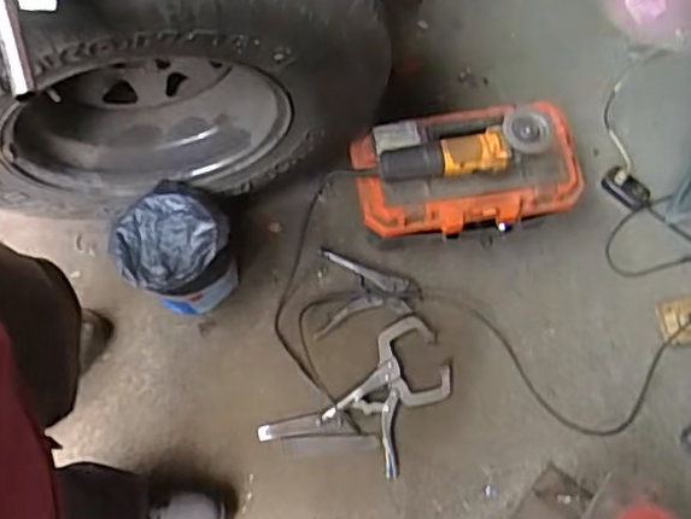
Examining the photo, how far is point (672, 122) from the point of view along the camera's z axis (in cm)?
147.7

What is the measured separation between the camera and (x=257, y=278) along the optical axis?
139.8cm

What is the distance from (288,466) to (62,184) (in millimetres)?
615

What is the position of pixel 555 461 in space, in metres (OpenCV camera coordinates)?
(0.378, 0.364, 1.307)

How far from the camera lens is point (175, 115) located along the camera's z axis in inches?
49.54

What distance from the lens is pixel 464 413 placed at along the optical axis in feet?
4.33

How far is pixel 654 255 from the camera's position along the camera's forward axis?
1.43 m

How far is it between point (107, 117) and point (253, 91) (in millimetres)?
256

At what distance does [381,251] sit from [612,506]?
60.0 cm

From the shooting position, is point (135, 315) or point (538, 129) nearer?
point (538, 129)

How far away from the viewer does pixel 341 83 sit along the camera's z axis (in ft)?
3.45

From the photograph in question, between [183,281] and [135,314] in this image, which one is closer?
[183,281]

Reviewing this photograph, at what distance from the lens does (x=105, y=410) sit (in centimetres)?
131.5

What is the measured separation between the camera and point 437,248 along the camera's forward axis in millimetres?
1409

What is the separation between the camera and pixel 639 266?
142.6cm

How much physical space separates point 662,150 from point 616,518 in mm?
793

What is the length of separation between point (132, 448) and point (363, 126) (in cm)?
69.7

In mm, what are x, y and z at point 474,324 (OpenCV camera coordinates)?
(241, 120, 1355)

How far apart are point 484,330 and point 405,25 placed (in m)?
0.67

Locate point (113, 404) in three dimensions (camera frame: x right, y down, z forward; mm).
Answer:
(-420, 263, 1315)

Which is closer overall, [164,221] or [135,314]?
[164,221]
